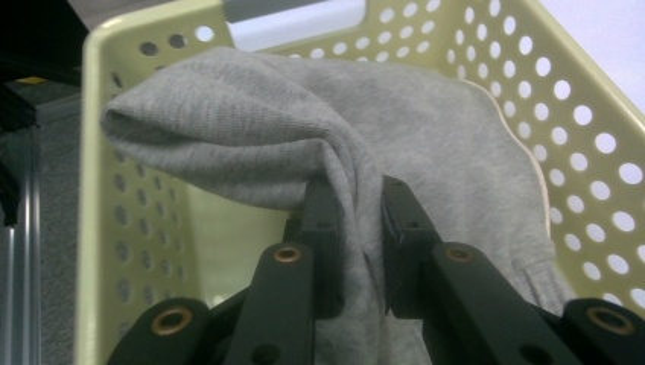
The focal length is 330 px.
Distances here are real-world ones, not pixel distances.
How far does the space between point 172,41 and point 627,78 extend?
0.994ft

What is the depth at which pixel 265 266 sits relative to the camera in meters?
0.07

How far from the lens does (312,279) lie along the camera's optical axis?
0.07 meters

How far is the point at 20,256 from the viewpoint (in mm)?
864

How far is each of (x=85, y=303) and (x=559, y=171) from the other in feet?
0.66

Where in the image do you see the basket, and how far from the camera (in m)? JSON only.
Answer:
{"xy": [584, 114], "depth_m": 0.141}

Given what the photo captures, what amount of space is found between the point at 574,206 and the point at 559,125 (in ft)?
0.13

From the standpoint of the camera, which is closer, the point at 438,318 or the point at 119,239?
the point at 438,318

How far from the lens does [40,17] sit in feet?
2.79

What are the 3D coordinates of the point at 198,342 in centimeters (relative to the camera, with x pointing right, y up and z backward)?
(-2.0, -2.6, -5.3)

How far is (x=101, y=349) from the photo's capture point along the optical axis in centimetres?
9.7

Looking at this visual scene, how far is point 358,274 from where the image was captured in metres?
0.08

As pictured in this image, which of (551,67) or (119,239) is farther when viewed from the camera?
(551,67)

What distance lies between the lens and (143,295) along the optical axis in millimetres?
127

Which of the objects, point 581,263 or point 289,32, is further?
point 289,32

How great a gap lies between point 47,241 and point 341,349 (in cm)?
110.1

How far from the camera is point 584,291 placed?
6.37 inches

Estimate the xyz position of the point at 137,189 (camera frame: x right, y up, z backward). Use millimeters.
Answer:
(-84, -3, -150)
